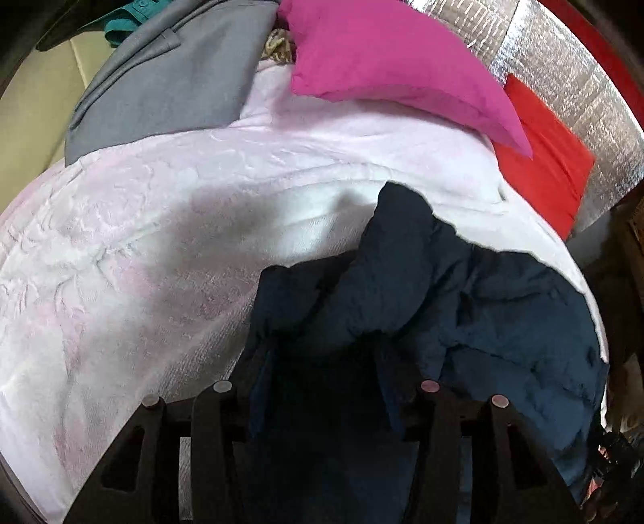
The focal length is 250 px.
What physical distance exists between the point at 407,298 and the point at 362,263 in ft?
0.095

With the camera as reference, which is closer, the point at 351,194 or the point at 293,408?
the point at 293,408

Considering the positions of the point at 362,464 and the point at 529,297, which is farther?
the point at 529,297

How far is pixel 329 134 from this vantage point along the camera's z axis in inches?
11.14

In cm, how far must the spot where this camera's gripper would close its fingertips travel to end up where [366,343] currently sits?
2.8

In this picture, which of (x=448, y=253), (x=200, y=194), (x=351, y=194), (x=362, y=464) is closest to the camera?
(x=362, y=464)

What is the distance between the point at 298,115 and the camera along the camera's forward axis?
27.7cm

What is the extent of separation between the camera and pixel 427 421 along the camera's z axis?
2.44 inches

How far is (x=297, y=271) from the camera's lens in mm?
129

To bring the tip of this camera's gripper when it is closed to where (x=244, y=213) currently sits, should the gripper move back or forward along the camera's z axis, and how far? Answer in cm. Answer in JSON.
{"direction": "forward", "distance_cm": 5.0}

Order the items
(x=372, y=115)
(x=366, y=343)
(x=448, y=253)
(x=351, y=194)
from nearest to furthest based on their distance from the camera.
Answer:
(x=366, y=343)
(x=448, y=253)
(x=351, y=194)
(x=372, y=115)

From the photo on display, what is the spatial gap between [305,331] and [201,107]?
0.951 feet

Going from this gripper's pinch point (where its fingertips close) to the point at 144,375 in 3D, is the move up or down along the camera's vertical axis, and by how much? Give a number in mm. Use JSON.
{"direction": "down", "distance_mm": 23}

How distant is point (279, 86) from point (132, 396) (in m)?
0.394

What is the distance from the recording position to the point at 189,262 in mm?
150

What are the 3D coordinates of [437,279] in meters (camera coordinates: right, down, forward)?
(0.068, 0.002, 0.135)

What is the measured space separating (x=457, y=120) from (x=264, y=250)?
0.307 metres

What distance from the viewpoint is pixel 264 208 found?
0.609ft

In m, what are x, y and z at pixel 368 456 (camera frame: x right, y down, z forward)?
(0.019, 0.074, 0.081)

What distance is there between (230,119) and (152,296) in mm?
240

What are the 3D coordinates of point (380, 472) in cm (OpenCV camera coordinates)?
(2.4, 8.0, 7.6)

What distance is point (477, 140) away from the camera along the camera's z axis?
0.957 ft

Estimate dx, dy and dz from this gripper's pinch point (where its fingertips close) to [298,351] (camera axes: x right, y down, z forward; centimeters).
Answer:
(-1.1, 0.0, -1.9)

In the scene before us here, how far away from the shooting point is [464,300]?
0.129 metres

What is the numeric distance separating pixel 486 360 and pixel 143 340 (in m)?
0.201

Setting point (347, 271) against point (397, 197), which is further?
point (397, 197)

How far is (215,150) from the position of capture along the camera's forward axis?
0.220m
